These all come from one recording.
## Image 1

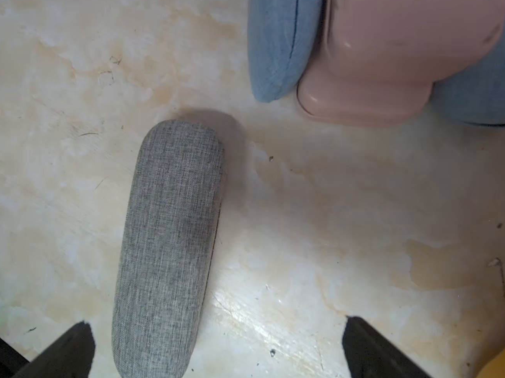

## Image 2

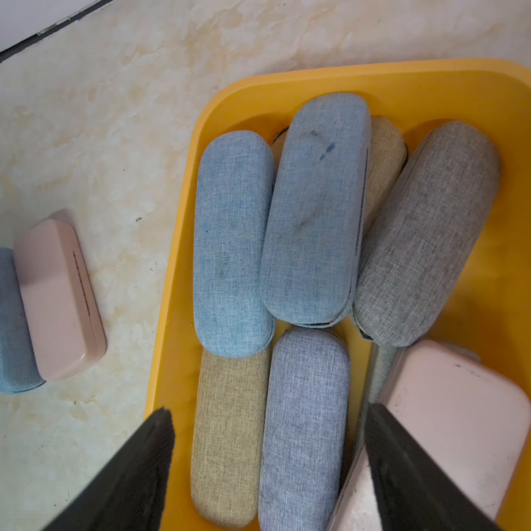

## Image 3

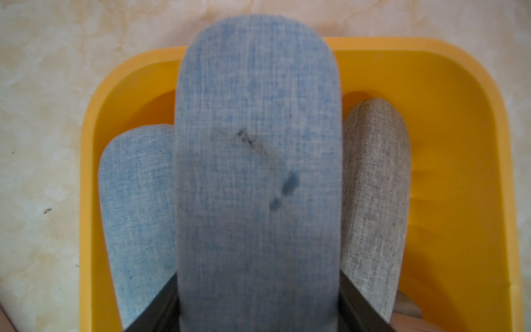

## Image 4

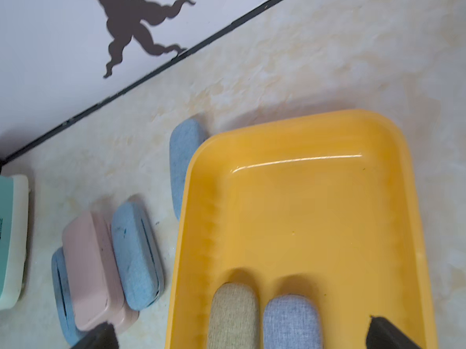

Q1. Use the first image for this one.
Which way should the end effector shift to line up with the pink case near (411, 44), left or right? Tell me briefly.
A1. I'd say right.

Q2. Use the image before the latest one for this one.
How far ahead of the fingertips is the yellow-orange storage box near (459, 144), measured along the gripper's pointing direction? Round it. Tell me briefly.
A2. Approx. 0.05 meters.

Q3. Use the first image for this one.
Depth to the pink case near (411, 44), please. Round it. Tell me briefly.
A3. It's 0.11 meters away.

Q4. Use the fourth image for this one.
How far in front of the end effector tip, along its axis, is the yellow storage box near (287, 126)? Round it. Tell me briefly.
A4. About 0.25 meters along the axis.

